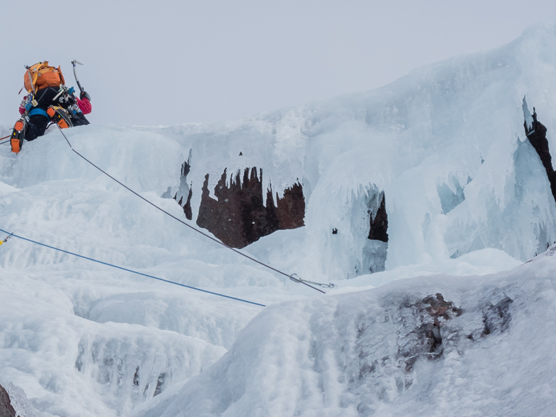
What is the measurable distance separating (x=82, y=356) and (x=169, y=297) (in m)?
1.59

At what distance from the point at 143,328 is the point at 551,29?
8.38 metres

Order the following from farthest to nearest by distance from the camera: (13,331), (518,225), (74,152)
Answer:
(74,152)
(518,225)
(13,331)

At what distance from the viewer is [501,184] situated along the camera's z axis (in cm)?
1194

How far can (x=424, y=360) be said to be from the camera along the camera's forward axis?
4.45 metres

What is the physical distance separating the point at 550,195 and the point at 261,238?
15.6 ft

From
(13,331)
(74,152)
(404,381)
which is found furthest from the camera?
(74,152)

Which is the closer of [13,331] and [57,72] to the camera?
[13,331]

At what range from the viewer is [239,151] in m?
14.5

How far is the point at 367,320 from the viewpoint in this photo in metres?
4.91

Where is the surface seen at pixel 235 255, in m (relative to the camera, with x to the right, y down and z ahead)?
(-0.71, 0.77, 12.65)

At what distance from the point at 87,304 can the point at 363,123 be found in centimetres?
671

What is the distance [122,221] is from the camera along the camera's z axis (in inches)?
503

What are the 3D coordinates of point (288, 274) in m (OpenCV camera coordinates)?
(0.13, 0.93, 10.77)

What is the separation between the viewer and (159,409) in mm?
5355

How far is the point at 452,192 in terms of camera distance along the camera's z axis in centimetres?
1279

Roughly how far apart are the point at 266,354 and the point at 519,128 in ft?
27.4

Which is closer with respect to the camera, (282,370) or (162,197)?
(282,370)

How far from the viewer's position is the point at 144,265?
11.5 m

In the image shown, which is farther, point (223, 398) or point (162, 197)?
point (162, 197)

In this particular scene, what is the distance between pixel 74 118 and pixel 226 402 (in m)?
12.6

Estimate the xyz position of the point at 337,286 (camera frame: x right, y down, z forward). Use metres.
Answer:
(0.79, 1.06, 10.61)

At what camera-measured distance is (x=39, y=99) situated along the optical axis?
15.9 m
